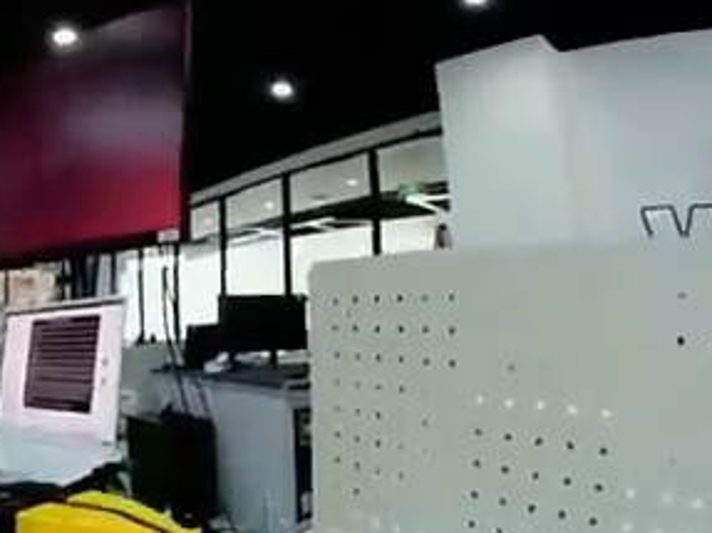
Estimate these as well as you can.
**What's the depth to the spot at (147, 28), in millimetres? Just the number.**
643

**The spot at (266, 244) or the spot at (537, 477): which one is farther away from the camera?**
spot at (266, 244)

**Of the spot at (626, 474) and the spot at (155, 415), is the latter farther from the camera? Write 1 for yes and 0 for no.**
1

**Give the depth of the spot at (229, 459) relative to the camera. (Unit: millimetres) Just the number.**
2394

